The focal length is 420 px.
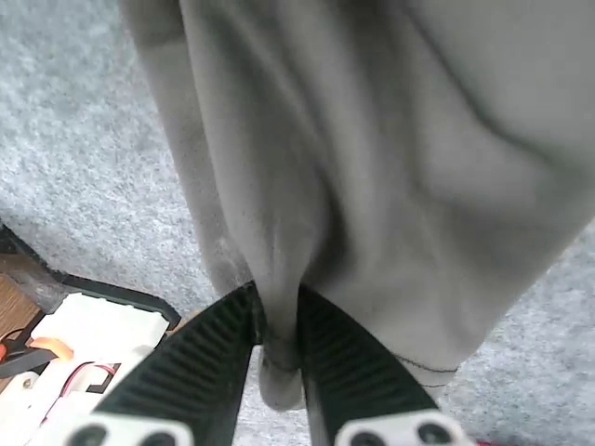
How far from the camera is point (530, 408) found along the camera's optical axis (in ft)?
0.67

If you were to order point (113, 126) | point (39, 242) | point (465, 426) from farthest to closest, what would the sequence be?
point (465, 426), point (39, 242), point (113, 126)

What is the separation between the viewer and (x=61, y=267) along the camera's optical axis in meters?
0.22

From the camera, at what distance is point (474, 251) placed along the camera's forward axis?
0.14m

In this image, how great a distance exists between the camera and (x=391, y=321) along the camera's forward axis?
0.17 m

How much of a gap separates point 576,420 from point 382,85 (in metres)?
0.20

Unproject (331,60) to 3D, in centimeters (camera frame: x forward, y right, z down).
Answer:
(10.9, 0.6, -4.2)

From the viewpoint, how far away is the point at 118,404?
0.266 feet

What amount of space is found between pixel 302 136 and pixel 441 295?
79mm

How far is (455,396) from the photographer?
0.21 m

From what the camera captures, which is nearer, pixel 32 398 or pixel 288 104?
pixel 288 104

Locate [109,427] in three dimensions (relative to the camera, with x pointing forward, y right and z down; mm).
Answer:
(72, -34, 35)

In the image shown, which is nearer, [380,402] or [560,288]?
[380,402]

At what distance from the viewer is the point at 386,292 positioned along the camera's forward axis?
0.16m

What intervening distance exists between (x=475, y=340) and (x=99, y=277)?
0.18 meters

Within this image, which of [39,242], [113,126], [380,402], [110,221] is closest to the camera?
[380,402]

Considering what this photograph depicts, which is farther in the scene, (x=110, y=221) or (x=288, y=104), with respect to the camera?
(x=110, y=221)

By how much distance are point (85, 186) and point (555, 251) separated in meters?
0.18

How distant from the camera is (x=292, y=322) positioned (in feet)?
0.40

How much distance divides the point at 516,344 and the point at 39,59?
0.21 meters

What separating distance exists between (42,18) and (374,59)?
0.10 metres

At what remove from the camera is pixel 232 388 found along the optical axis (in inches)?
3.64

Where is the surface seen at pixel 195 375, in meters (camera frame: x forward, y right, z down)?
(0.090, -0.024, 0.033)
